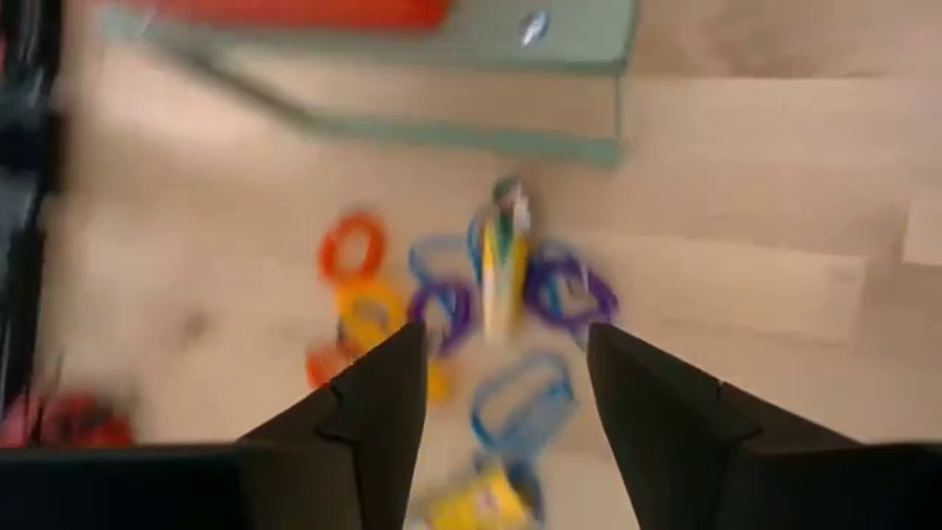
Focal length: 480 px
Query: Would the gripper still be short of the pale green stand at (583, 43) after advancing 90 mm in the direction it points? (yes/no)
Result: no
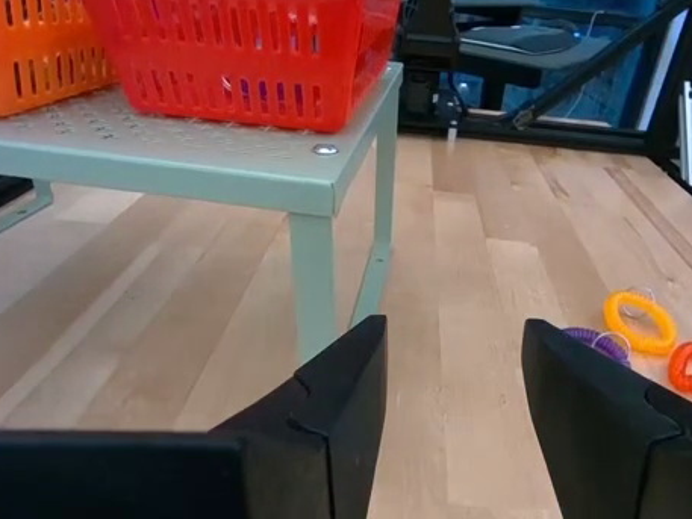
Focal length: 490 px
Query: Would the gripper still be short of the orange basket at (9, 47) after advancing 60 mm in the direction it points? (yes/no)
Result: yes
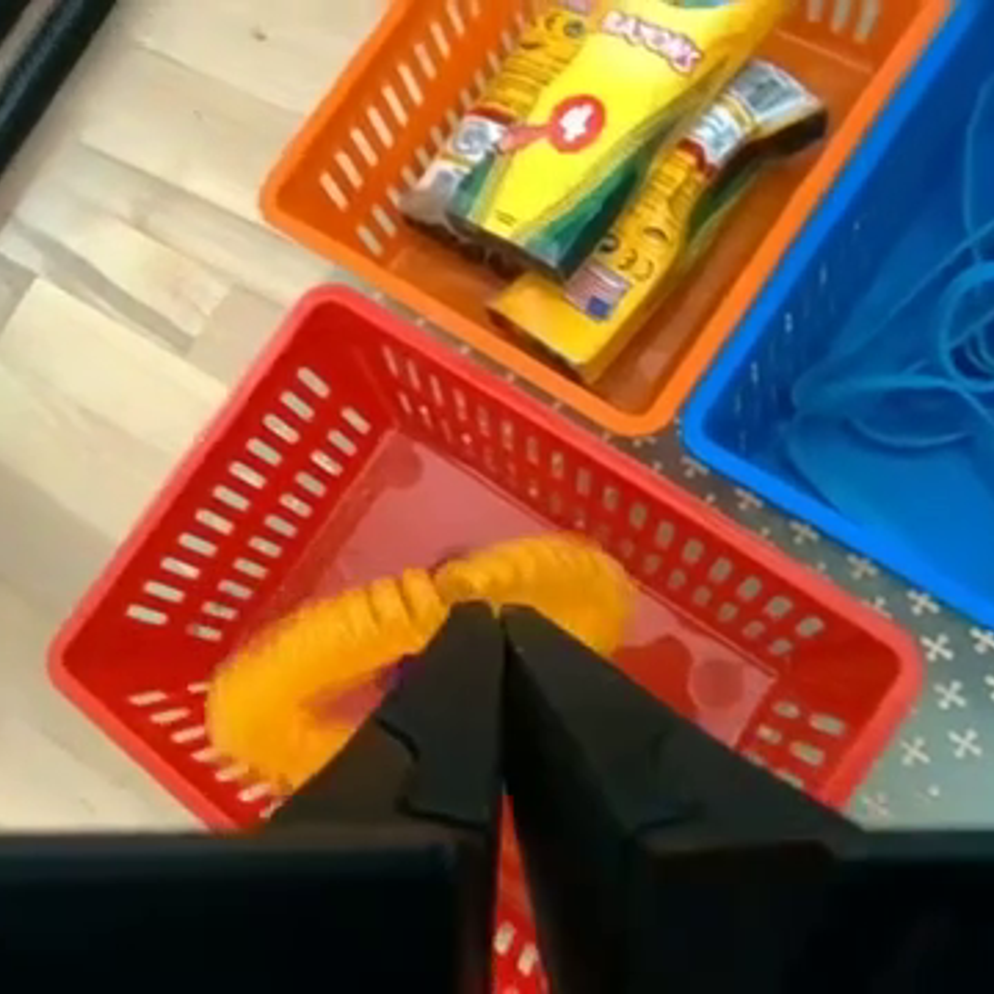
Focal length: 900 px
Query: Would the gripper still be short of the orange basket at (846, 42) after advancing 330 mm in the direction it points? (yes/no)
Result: no
